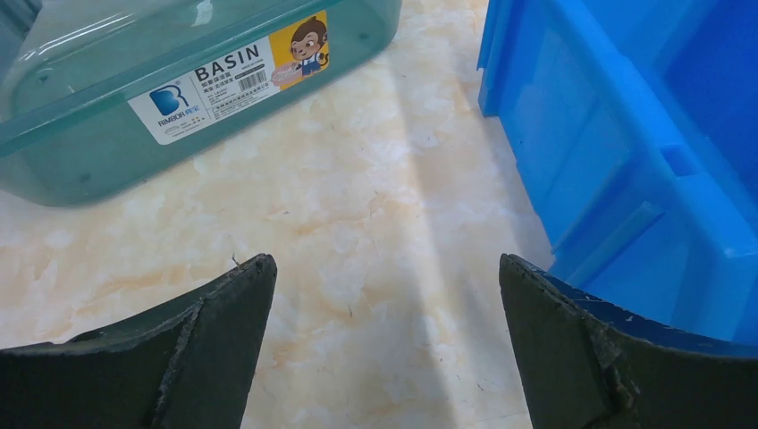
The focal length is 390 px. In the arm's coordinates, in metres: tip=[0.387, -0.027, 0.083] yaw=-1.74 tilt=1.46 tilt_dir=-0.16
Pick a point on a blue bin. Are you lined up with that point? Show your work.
Blue bin: pixel (619, 80)
Spot straight below the gripper: (394, 320)
Error right in the picture ≈ 0.084 m
Error up in the picture ≈ 0.044 m
Picture right, in the arm's axes = (cos(yaw), sin(yaw)) = (cos(-1.74), sin(-1.74)) = (-0.168, -0.986)
Picture up, in the arm's axes = (-sin(yaw), cos(yaw)) = (0.986, -0.168)
Move = error right * picture right + error up * picture up = 0.084 * (-0.168, -0.986) + 0.044 * (0.986, -0.168) = (0.029, -0.090) m
Goal = tip + move = (0.387, -0.027) + (0.029, -0.090) = (0.416, -0.117) m
Length of the move = sqrt(0.029^2 + (-0.090)^2) = 0.095 m
Lined up (within 0.02 m)? 0.095 >= 0.02, so no
